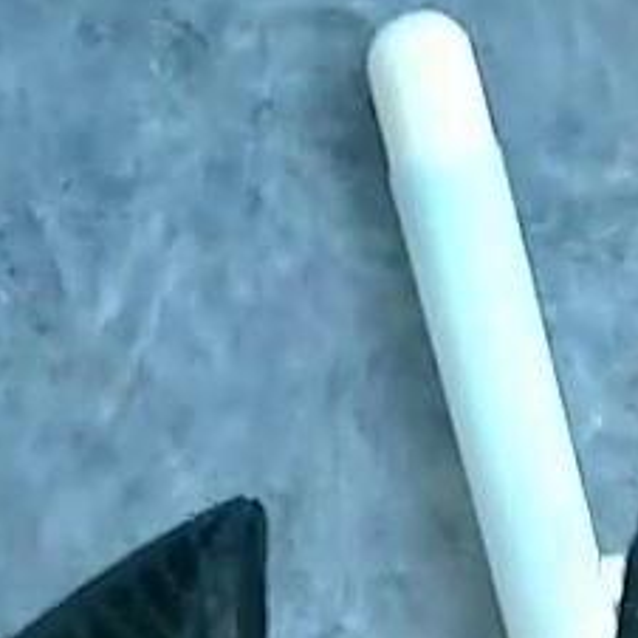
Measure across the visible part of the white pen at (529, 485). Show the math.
True size ≈ 1.2 cm
Opposite edges: (473, 500), (580, 473)
Apparent size = √((580 − 473)² + (500 − 473)²) = 110 px
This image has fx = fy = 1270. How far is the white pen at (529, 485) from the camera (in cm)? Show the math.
Distance from the camera = focal length × true size / apparent size = 1270 × 1.2 / 110 = 13.9 cm
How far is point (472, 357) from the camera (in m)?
0.13
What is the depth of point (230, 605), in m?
0.11
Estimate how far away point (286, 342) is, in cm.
13.9
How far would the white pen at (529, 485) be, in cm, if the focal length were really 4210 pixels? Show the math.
Distance from the camera = focal length × true size / apparent size = 4210 × 1.2 / 110 = 45.9 cm
